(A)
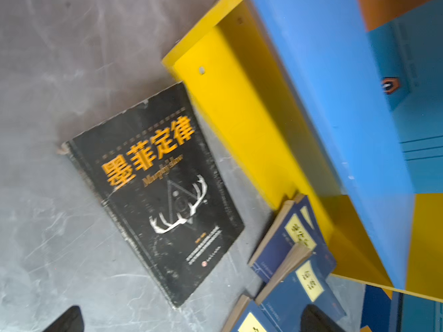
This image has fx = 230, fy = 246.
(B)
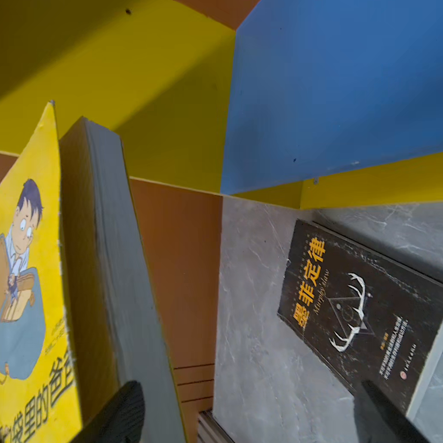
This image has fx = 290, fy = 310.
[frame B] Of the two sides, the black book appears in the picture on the right.
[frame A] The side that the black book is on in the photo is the left.
